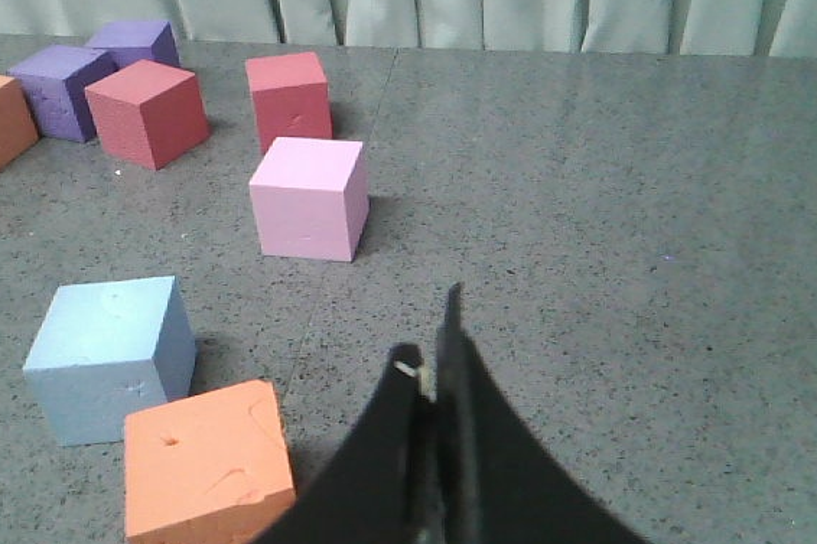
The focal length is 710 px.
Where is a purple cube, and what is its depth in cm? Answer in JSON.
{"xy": [55, 77], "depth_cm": 58.0}
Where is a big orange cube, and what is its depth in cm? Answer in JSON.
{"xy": [210, 481], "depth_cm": 28.5}
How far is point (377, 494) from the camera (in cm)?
7.3
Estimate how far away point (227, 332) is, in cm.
43.2
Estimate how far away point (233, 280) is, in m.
0.469
